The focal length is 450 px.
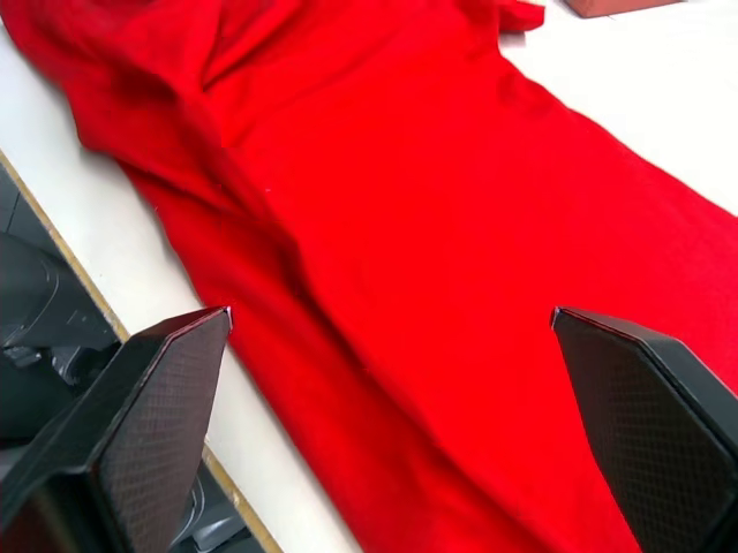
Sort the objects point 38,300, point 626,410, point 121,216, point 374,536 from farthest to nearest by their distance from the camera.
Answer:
1. point 38,300
2. point 121,216
3. point 374,536
4. point 626,410

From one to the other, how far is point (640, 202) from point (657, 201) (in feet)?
0.04

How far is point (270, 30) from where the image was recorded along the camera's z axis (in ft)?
0.86

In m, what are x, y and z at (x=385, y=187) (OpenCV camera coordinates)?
(0.008, -0.044, 0.232)

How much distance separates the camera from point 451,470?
0.520 feet

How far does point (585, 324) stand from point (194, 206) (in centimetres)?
18.1

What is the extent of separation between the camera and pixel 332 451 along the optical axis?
0.543 ft

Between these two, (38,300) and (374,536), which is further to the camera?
(38,300)

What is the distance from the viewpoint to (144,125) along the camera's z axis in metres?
0.23

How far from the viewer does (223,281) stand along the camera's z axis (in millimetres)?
195

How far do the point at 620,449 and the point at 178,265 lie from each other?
0.19 meters

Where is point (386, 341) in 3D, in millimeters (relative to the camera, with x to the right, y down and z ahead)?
(7, 28, 184)

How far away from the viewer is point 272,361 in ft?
0.59

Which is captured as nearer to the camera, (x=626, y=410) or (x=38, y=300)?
(x=626, y=410)

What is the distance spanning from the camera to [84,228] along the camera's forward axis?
0.21 meters

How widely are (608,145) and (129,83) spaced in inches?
10.80

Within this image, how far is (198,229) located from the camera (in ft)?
0.68

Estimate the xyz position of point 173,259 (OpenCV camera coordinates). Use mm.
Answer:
(-90, -6, 206)

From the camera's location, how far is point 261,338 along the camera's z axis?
7.27 inches

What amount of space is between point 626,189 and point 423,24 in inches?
6.31

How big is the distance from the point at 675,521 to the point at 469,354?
0.407ft

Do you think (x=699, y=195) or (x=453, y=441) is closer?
(x=453, y=441)

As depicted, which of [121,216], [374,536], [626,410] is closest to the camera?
[626,410]
